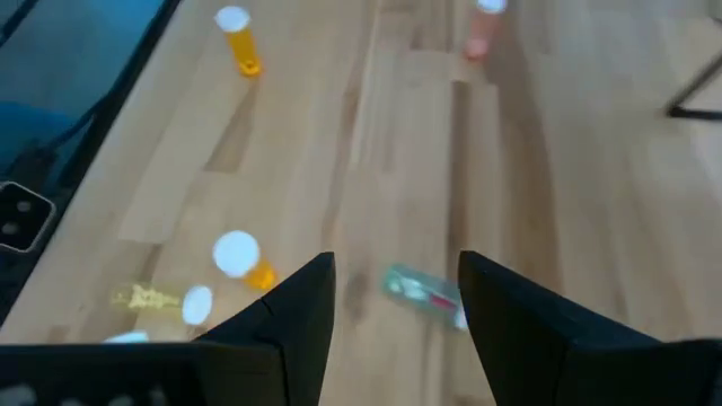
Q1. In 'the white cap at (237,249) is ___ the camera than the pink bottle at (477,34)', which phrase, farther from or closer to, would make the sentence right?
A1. Closer to

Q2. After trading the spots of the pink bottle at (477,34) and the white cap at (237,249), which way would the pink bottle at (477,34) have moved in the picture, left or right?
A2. Left

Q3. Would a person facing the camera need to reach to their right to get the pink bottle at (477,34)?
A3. No

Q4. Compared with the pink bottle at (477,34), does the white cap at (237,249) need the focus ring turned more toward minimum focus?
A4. Yes

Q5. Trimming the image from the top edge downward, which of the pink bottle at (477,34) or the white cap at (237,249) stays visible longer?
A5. The white cap

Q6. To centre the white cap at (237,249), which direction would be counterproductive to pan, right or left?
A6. Right

